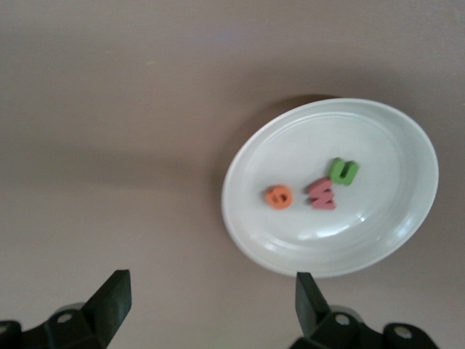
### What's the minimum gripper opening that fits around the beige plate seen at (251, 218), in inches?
7.8 inches.

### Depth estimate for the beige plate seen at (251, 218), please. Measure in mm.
293 millimeters.

